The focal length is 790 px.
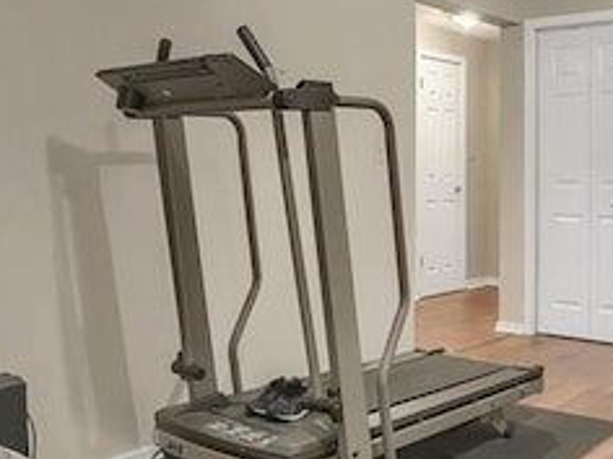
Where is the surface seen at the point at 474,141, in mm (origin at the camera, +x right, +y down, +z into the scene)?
(1694, -887, 7687)

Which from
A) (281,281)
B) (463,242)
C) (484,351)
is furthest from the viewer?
(463,242)

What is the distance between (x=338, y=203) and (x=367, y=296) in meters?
1.64

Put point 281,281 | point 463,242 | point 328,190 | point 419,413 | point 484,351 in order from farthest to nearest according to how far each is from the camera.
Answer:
1. point 463,242
2. point 484,351
3. point 281,281
4. point 419,413
5. point 328,190

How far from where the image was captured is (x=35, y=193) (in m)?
2.89

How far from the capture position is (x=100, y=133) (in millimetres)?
3045

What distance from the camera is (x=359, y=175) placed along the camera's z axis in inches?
162

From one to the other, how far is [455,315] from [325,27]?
10.1ft

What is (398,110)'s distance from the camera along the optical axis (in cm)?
424

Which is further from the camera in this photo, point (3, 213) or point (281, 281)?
point (281, 281)

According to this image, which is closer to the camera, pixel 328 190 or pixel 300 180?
pixel 328 190

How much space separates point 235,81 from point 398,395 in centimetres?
144

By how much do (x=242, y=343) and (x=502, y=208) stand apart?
8.48 ft

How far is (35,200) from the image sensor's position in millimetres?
2889

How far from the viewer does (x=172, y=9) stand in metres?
3.24

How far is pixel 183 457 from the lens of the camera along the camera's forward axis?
2817 millimetres

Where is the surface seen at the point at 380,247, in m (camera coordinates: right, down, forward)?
(0.41, 0.09, 4.18)

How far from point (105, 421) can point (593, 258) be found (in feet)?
10.9

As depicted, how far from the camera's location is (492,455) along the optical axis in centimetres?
322

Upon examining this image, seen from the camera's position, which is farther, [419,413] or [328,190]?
[419,413]

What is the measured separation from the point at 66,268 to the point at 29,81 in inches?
26.3

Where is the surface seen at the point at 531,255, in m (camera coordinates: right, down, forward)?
(1.57, 0.18, 5.34)

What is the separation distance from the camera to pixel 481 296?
709 cm
